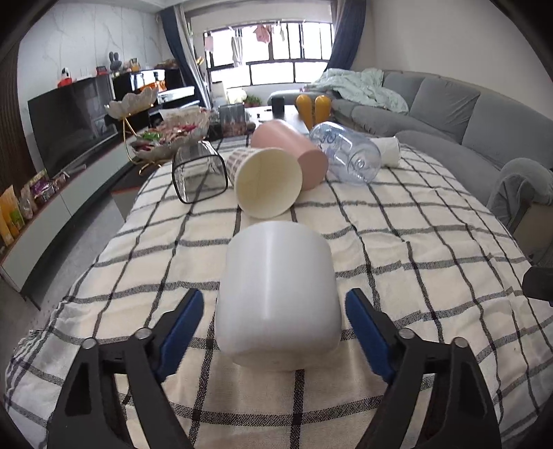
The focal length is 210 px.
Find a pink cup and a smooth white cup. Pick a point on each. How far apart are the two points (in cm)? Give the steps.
Pink cup: pixel (275, 133), depth ≈ 26.0 cm
Smooth white cup: pixel (277, 311), depth ≈ 8.2 cm
Gap in the image plane ≈ 16.6 cm
Depth gap = 26.0 − 8.2 = 17.8 cm
Straight-line distance = √(gap in the image plane² + depth gap²) = √(16.6² + 17.8²) = 24.3 cm
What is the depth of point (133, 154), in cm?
54.7
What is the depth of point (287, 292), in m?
0.087
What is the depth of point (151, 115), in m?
1.774
